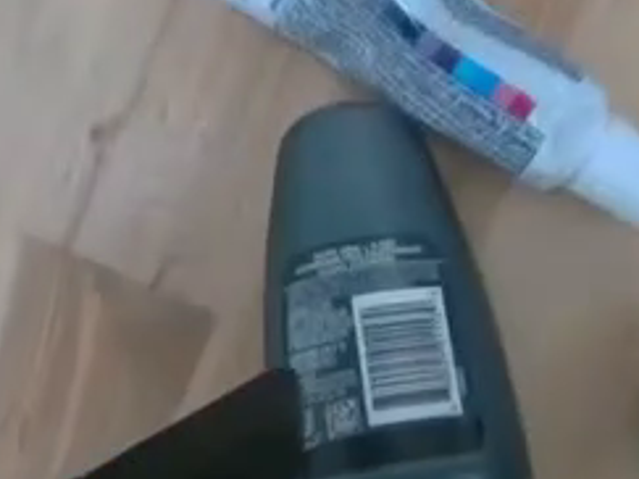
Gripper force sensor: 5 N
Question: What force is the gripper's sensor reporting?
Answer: 5 N

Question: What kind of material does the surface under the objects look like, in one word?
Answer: Wood

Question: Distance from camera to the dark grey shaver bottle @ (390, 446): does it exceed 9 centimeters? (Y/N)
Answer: Y.

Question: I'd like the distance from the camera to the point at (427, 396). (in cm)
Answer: 13.6 centimeters.

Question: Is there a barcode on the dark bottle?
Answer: Yes, the dark bottle has a barcode on it.

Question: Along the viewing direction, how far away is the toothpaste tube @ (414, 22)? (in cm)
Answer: 14.9 centimeters.

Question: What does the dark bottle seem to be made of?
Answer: It seems to be made of plastic.

